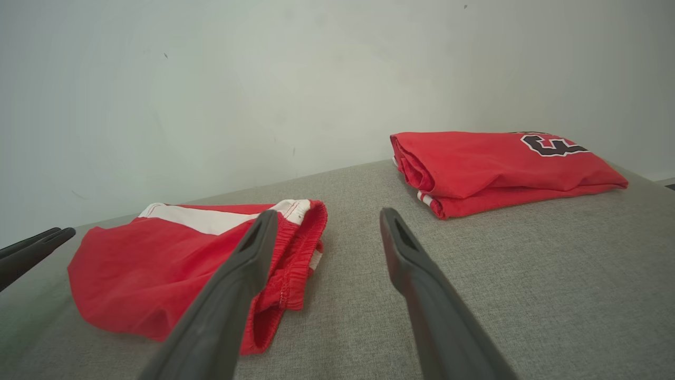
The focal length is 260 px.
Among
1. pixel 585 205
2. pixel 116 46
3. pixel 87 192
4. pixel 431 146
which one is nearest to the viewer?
pixel 585 205

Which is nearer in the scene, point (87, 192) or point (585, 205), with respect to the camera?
point (585, 205)

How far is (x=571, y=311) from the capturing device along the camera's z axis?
0.16 m

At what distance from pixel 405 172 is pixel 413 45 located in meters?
0.30

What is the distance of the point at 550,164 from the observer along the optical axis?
0.27 meters

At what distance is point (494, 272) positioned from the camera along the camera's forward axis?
0.20m

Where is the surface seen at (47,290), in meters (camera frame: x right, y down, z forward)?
(-0.343, 0.119, 0.288)

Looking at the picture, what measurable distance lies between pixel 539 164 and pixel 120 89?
0.69 metres

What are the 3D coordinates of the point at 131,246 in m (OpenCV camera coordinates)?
(-0.219, 0.061, 0.271)

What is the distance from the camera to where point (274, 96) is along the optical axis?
50.8 cm

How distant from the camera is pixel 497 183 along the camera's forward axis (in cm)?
24.9

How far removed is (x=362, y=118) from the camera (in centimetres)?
53.2

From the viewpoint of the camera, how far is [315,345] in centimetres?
17.8

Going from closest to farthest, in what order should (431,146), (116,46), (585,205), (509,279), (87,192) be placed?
(509,279) < (585,205) < (431,146) < (116,46) < (87,192)

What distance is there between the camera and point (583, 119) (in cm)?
52.9

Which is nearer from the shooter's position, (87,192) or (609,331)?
(609,331)

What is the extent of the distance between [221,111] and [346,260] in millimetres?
433

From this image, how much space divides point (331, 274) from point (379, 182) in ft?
0.53

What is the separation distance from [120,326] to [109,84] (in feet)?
1.68

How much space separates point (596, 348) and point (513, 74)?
507 mm

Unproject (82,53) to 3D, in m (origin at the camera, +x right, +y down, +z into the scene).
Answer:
(-0.478, -0.255, 0.461)

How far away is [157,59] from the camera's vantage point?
470mm
